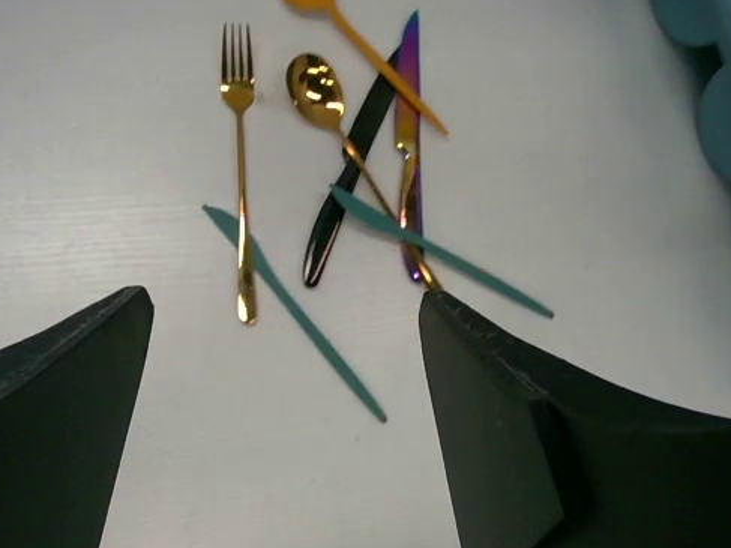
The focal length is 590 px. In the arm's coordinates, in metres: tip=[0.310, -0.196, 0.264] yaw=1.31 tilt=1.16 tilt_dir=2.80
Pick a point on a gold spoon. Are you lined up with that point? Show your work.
Gold spoon: pixel (317, 87)
Going straight down, the gripper lands at: (228, 358)
Gap right in the picture ≈ 0.055 m
Gap up in the picture ≈ 0.187 m
Picture right, in the arm's axes = (cos(yaw), sin(yaw)) = (cos(1.31), sin(1.31)) = (0.258, 0.966)
Picture up, in the arm's axes = (-sin(yaw), cos(yaw)) = (-0.966, 0.258)
Move = gap right × picture right + gap up × picture up = 0.055 × (0.258, 0.966) + 0.187 × (-0.966, 0.258) = (-0.166, 0.101) m
Goal = tip + move = (0.310, -0.196) + (-0.166, 0.101) = (0.144, -0.095) m
Distance to move = √((-0.166)² + 0.101²) = 0.194 m
Lined up (within 0.02 m)? 0.194 ≥ 0.02, so no
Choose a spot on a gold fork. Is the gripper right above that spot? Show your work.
Gold fork: pixel (237, 165)
Going straight down, the gripper lands at: (228, 358)
Gap right in the picture ≈ 0.002 m
Gap up in the picture ≈ 0.133 m
Picture right, in the arm's axes = (cos(yaw), sin(yaw)) = (cos(1.31), sin(1.31)) = (0.258, 0.966)
Picture up, in the arm's axes = (-sin(yaw), cos(yaw)) = (-0.966, 0.258)
Move = gap right × picture right + gap up × picture up = 0.002 × (0.258, 0.966) + 0.133 × (-0.966, 0.258) = (-0.128, 0.036) m
Goal = tip + move = (0.310, -0.196) + (-0.128, 0.036) = (0.182, -0.160) m
Distance to move = √((-0.128)² + 0.036²) = 0.133 m
Lined up (within 0.02 m)? 0.133 ≥ 0.02, so no
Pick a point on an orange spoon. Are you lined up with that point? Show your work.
Orange spoon: pixel (351, 27)
Going straight down, the gripper lands at: (228, 358)
Gap right in the picture ≈ 0.084 m
Gap up in the picture ≈ 0.250 m
Picture right, in the arm's axes = (cos(yaw), sin(yaw)) = (cos(1.31), sin(1.31)) = (0.258, 0.966)
Picture up, in the arm's axes = (-sin(yaw), cos(yaw)) = (-0.966, 0.258)
Move = gap right × picture right + gap up × picture up = 0.084 × (0.258, 0.966) + 0.250 × (-0.966, 0.258) = (-0.220, 0.146) m
Goal = tip + move = (0.310, -0.196) + (-0.220, 0.146) = (0.090, -0.050) m
Distance to move = √((-0.220)² + 0.146²) = 0.264 m
Lined up (within 0.02 m)? 0.264 ≥ 0.02, so no
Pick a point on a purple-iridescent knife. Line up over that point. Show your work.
Purple-iridescent knife: pixel (407, 113)
Going straight down, the gripper lands at: (228, 358)
Gap right in the picture ≈ 0.127 m
Gap up in the picture ≈ 0.181 m
Picture right, in the arm's axes = (cos(yaw), sin(yaw)) = (cos(1.31), sin(1.31)) = (0.258, 0.966)
Picture up, in the arm's axes = (-sin(yaw), cos(yaw)) = (-0.966, 0.258)
Move = gap right × picture right + gap up × picture up = 0.127 × (0.258, 0.966) + 0.181 × (-0.966, 0.258) = (-0.142, 0.169) m
Goal = tip + move = (0.310, -0.196) + (-0.142, 0.169) = (0.168, -0.027) m
Distance to move = √((-0.142)² + 0.169²) = 0.221 m
Lined up to begin with (within 0.02 m)? 0.221 ≥ 0.02, so no
